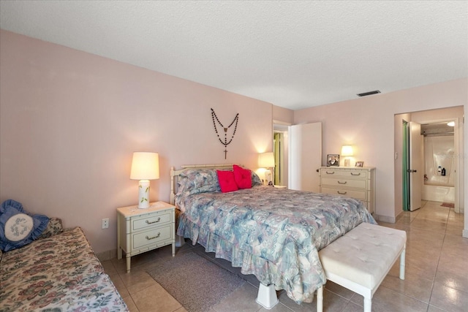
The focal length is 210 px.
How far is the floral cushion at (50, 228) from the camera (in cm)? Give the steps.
Opposite edges: (38, 238), (63, 230)
True size ≈ 25.8 cm
Apparent size = sqrt((63 - 38)^2 + (238 - 230)^2) = 26 px
Distance = focal length * true size / apparent size = 210 * 25.8 / 26 = 208.4 cm
